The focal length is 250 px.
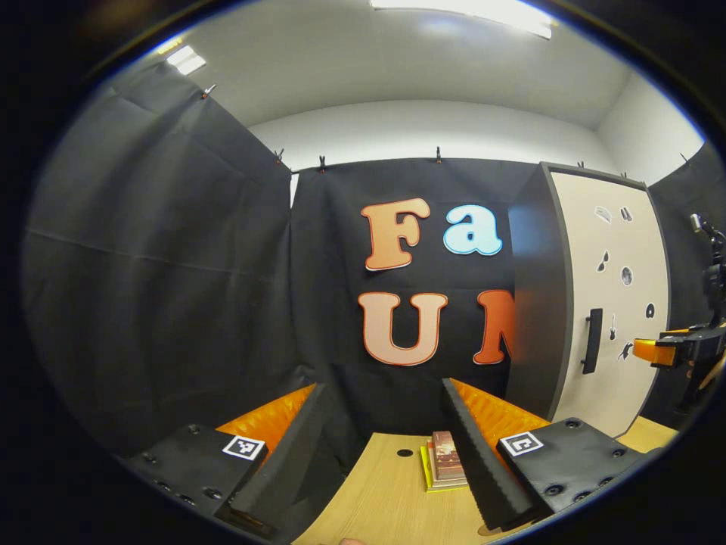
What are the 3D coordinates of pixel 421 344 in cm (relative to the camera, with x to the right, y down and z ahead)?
(22.1, 31.5, 86.6)

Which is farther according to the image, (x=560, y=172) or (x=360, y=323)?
(x=360, y=323)

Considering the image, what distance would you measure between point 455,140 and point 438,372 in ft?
5.315

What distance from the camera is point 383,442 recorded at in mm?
723

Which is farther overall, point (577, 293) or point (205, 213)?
point (205, 213)

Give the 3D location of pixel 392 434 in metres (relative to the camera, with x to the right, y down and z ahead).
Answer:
(0.110, 0.770, 0.791)

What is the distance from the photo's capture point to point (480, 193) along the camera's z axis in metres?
0.925

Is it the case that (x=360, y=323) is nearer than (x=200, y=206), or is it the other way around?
(x=200, y=206)

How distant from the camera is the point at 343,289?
3.321 feet

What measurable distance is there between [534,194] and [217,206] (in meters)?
0.903

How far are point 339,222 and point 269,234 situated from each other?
1.058 feet

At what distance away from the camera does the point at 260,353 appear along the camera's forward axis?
2.486 ft

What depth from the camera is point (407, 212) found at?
998 millimetres

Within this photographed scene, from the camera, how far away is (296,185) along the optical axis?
118.8cm

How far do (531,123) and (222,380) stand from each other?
8.633 feet

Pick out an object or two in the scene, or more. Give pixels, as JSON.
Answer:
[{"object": "cabinet", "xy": [609, 303]}, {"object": "wooden table", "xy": [373, 499]}]

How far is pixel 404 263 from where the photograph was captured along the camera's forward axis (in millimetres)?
946

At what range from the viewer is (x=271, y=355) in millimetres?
820
